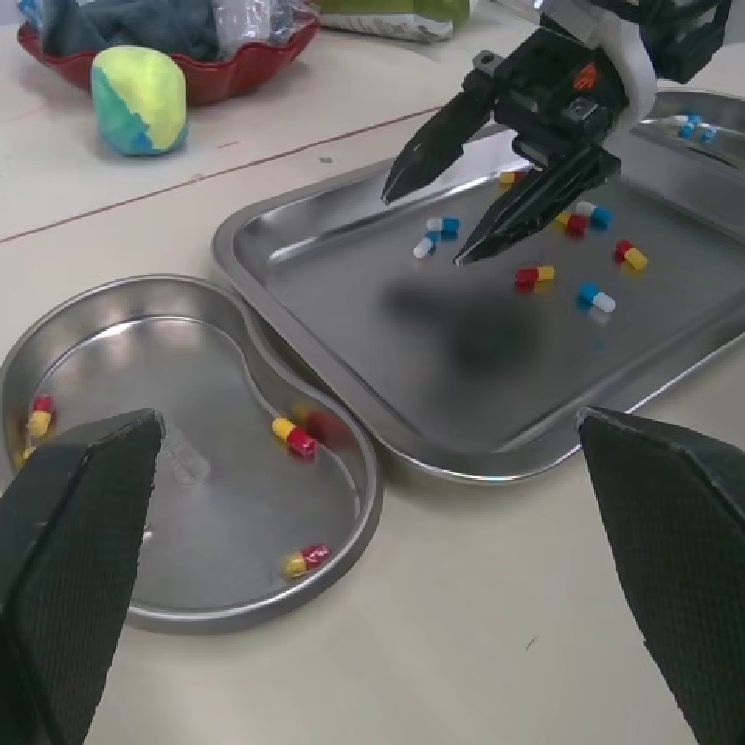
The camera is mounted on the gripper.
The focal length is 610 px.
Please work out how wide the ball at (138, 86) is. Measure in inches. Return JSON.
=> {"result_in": 2.3}
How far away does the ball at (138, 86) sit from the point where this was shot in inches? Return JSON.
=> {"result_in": 14.8}
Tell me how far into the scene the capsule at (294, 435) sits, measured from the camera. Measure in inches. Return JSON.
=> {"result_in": 9.4}
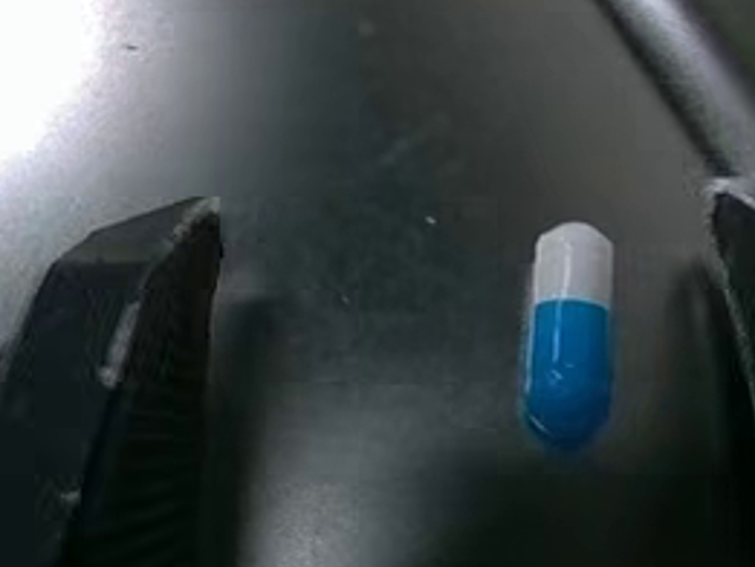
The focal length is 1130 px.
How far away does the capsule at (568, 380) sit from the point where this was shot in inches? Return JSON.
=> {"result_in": 3.9}
